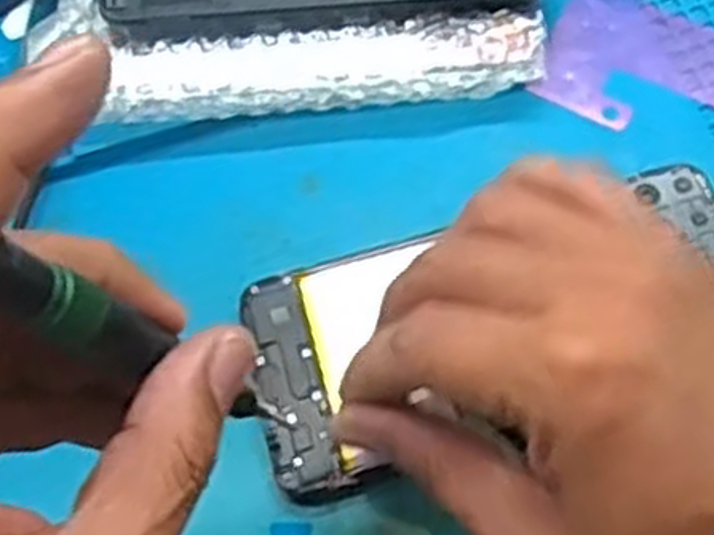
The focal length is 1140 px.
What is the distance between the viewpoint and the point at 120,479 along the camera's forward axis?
9.52 inches

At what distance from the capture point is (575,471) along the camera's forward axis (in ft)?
0.857

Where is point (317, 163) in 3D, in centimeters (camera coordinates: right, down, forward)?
(-1.3, -3.7, 39.3)

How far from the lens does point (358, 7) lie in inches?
15.79

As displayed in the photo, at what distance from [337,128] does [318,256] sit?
4.8 cm

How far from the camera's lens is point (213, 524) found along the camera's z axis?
35.2 centimetres

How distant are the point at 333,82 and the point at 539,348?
169 millimetres

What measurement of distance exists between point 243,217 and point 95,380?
12.7 centimetres

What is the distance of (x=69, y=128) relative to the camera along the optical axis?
21.0 centimetres

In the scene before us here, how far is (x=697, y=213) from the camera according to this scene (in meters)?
0.367

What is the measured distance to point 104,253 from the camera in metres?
0.258

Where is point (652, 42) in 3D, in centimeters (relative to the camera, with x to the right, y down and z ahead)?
(11.0, -8.4, 41.0)

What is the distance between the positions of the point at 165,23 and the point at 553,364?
8.41 inches

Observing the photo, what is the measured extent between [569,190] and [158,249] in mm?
148

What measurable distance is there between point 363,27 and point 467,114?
4.8cm

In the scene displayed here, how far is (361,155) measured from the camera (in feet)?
1.288

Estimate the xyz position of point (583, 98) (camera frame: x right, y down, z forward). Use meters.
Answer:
(0.082, -0.061, 0.401)

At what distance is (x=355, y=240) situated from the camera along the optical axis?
1.242ft
